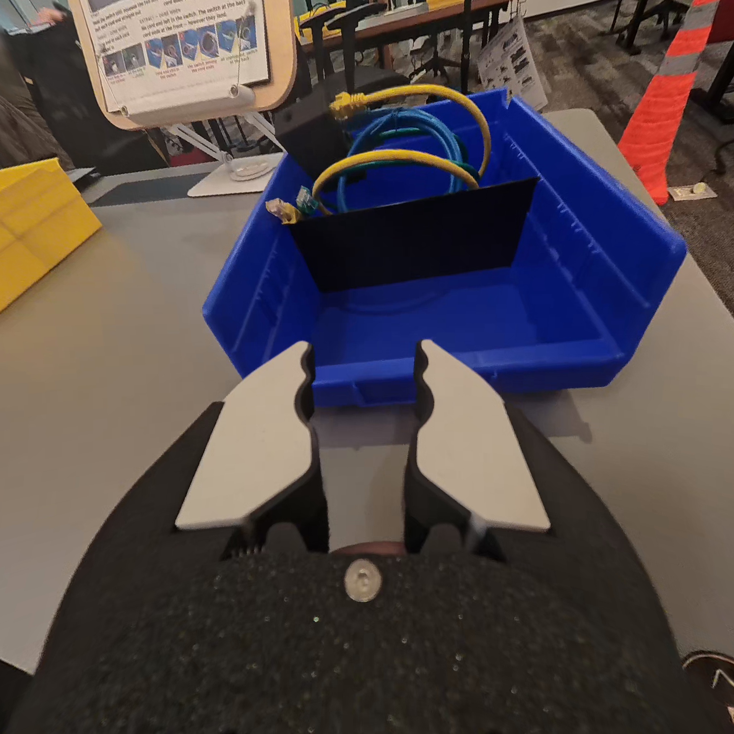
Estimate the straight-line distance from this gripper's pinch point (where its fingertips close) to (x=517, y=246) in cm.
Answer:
20.0

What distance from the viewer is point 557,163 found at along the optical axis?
203mm

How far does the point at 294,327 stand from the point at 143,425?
146 millimetres

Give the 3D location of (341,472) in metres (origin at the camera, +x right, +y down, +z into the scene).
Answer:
(-0.016, 0.067, 0.196)

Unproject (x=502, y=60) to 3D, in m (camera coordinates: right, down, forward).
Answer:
(0.751, -1.695, 1.706)

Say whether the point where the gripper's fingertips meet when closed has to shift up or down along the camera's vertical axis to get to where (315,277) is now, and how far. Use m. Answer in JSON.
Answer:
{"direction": "up", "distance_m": 0.075}

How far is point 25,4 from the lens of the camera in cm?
380.2

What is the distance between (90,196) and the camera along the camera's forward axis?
689 millimetres

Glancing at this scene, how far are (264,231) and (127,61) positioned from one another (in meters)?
0.47

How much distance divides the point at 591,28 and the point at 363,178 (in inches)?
223.85

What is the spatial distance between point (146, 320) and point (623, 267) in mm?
417

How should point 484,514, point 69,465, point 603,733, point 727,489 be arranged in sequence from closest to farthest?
point 603,733, point 484,514, point 727,489, point 69,465

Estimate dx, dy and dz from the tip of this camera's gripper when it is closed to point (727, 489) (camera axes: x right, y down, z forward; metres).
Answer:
(0.182, 0.071, 0.011)

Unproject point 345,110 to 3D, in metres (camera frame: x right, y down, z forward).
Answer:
(-0.018, -0.212, 0.255)

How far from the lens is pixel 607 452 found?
0.17 m

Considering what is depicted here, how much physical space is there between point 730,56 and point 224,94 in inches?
112.27

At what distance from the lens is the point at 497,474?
0.07m

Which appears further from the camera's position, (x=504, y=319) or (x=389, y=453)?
(x=504, y=319)

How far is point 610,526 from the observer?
0.06 m

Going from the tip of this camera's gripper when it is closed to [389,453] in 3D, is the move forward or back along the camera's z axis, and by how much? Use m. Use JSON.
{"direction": "forward", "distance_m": 0.055}

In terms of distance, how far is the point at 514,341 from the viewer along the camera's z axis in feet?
0.76

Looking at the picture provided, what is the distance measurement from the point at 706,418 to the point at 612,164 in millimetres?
345

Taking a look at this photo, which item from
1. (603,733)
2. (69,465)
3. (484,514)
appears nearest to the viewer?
(603,733)

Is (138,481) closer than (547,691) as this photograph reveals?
No

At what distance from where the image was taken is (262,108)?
1.343ft

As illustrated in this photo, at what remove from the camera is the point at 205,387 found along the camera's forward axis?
0.26 meters

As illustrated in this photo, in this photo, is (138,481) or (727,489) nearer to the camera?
(138,481)
